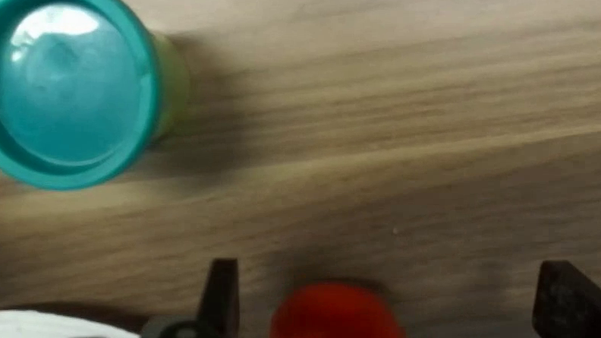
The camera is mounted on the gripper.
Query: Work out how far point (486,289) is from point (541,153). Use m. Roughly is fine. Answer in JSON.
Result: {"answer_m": 0.05}
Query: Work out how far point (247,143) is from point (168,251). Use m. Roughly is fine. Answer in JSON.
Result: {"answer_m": 0.05}
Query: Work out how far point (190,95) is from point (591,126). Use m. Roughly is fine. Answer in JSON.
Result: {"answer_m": 0.13}
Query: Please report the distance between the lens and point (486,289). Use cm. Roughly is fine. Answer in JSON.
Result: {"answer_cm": 19}
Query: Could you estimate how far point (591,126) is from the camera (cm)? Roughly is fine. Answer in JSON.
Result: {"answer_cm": 18}
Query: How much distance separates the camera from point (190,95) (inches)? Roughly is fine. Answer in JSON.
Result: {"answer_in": 7}
